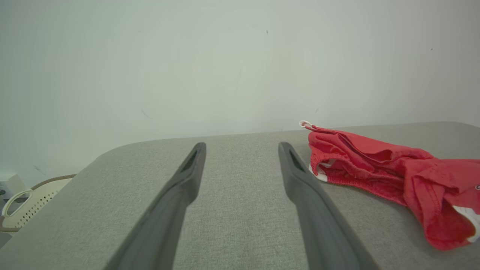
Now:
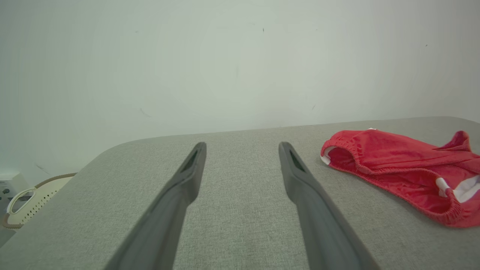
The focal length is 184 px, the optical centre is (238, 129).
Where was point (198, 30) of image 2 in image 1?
[200, 31]
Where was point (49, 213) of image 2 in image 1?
[44, 220]
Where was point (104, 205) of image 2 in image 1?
[101, 213]
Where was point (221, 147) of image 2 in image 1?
[223, 152]
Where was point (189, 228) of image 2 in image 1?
[191, 241]
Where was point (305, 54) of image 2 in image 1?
[309, 57]
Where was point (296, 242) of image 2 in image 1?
[303, 257]
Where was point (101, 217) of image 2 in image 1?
[98, 226]
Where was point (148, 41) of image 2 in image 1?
[149, 41]
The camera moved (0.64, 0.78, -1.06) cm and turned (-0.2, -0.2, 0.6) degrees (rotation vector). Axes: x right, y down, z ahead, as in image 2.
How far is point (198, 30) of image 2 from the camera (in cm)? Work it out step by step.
In image 1: (200, 31)
Lens distortion: small
With the camera's turn undone = (200, 31) rotated by (0.2, 0.2, -0.6) degrees = (200, 31)
Disparity in x = 200 − 198 = 2 px, too small to triangulate
Estimated depth ≈ 50.5 cm
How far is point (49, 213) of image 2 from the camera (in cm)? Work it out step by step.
In image 1: (44, 220)
Lens distortion: too large to triangulate
Estimated depth ≈ 25.7 cm
